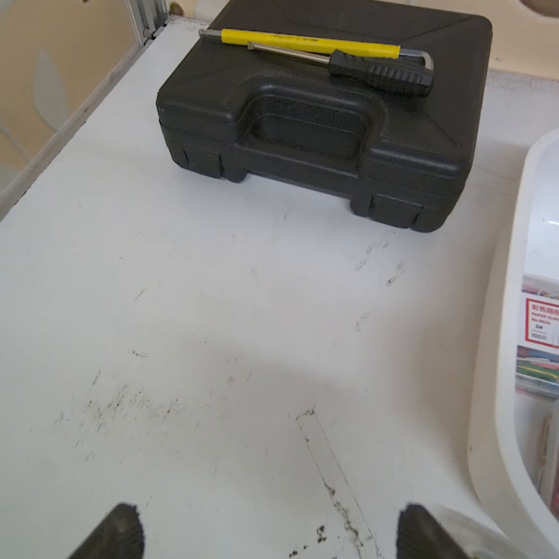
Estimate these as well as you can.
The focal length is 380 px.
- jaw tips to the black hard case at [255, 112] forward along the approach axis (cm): 25.9
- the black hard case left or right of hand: left
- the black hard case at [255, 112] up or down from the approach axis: up
